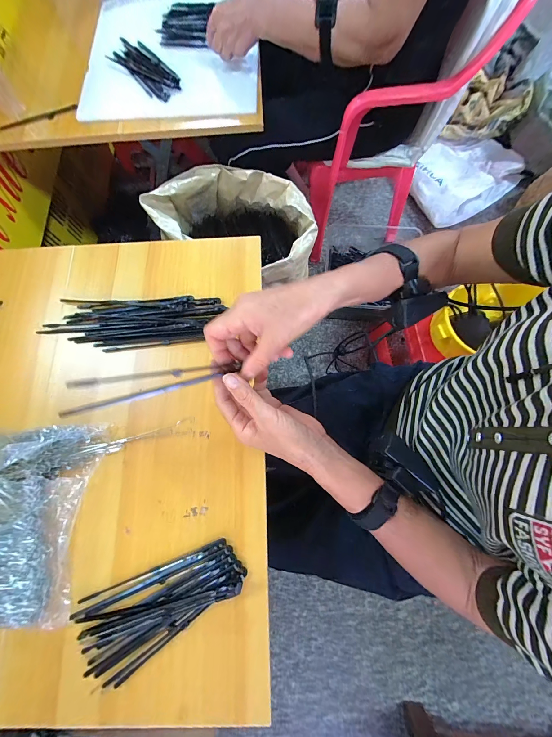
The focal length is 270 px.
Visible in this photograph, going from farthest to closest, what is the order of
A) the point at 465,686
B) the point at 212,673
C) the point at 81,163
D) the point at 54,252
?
the point at 81,163
the point at 465,686
the point at 54,252
the point at 212,673

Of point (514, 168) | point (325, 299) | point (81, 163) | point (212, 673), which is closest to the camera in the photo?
point (325, 299)

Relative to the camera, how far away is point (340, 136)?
2.103 ft

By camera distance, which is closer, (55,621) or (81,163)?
(55,621)

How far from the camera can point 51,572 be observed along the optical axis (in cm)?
30.4

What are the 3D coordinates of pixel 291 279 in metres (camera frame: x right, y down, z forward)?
(0.033, -0.192, 0.586)

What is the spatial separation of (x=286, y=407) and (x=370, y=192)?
1.11 metres

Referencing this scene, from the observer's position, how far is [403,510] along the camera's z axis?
281 millimetres

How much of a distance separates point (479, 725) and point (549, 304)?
40.71 inches

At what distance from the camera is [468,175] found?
1.03 m

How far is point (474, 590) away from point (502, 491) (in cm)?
12.2

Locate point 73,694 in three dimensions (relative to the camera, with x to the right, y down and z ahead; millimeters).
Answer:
(-216, 346, 289)

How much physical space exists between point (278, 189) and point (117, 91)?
1.285 feet

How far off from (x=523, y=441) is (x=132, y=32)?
1034 mm

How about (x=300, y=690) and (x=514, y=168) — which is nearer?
(x=300, y=690)

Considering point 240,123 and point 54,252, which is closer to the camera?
point 54,252

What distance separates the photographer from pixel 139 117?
1.905 ft

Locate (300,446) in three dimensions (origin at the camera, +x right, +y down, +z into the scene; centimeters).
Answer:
(2.4, 7.6, 26.6)

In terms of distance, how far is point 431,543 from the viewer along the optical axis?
274 millimetres

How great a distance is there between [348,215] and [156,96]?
73.7 centimetres

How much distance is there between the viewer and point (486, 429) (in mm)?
253

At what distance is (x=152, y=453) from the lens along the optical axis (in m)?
0.35

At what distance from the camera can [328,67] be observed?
1.769 feet
